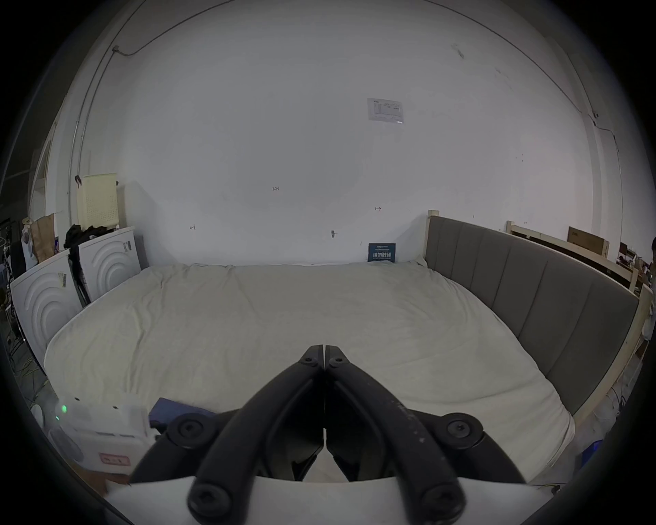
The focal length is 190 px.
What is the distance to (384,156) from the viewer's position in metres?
1.011

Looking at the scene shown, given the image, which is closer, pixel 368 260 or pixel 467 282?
pixel 467 282

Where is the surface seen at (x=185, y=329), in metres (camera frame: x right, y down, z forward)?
(-0.473, 0.219, 0.508)

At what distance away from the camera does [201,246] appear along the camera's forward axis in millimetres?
1171

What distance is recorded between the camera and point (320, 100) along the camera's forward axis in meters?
0.897

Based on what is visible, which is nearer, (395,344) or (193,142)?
(395,344)

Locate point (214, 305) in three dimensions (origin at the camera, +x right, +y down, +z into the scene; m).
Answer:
(-0.447, 0.164, 0.671)

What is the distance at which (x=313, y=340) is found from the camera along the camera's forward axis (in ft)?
1.677

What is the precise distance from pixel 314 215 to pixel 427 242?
2.277 feet

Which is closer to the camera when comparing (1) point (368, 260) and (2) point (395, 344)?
(2) point (395, 344)

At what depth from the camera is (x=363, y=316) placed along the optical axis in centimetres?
61.5

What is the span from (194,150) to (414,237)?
1587 mm

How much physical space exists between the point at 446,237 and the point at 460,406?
788 mm

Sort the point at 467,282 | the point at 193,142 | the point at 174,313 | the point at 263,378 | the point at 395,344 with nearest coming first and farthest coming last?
1. the point at 263,378
2. the point at 395,344
3. the point at 174,313
4. the point at 467,282
5. the point at 193,142

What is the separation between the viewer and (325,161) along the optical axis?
102.5cm

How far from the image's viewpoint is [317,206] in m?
1.107

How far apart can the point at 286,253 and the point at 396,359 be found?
36.47 inches

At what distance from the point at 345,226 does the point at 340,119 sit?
65.7cm

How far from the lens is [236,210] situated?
1104 mm

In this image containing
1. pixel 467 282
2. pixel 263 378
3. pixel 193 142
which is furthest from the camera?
pixel 193 142

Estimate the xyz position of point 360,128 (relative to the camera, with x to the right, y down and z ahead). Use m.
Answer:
(0.194, -0.798, 0.957)

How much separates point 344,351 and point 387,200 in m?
0.927

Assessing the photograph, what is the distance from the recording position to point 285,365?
1.394ft
